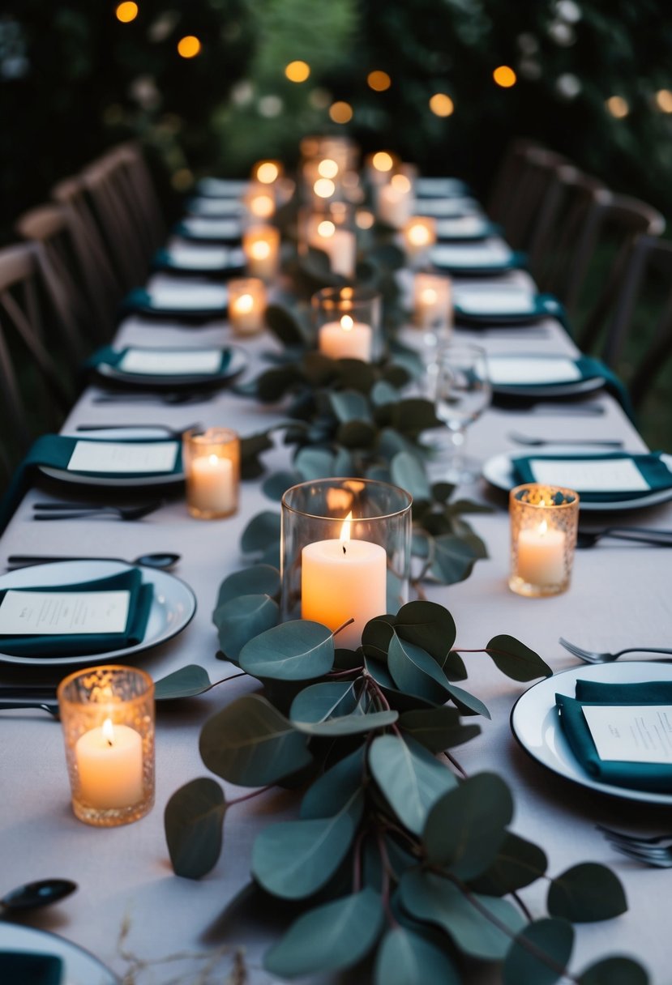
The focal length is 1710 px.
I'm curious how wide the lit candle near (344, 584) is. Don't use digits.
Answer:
Eight centimetres.
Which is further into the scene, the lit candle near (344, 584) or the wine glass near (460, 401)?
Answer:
The wine glass.
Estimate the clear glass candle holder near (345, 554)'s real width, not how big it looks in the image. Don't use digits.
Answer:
Twelve centimetres.
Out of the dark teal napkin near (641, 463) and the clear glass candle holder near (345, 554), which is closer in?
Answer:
The clear glass candle holder.
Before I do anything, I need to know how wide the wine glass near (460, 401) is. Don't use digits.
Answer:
Seven centimetres.
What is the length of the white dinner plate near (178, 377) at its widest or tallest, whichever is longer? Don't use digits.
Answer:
Twenty-two centimetres.
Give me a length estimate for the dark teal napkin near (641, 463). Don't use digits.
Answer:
Twenty centimetres.
